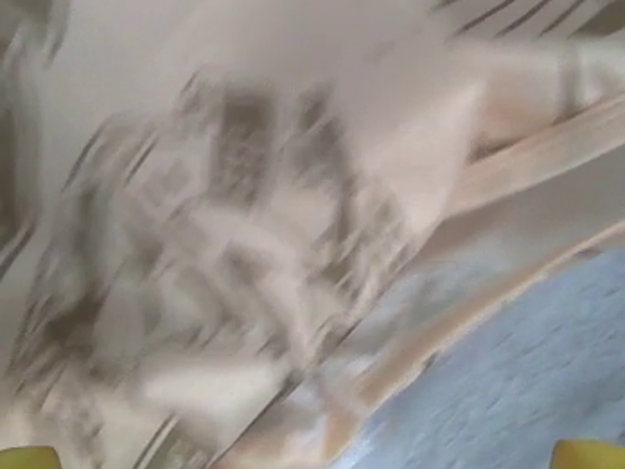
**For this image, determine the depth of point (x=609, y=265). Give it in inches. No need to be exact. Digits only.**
14

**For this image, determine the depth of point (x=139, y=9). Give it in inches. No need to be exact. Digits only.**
6

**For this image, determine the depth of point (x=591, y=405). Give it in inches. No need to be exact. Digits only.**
13

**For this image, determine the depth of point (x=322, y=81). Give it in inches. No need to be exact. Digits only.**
7

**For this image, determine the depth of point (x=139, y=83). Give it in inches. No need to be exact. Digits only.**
6

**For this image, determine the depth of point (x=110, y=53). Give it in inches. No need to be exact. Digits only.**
6

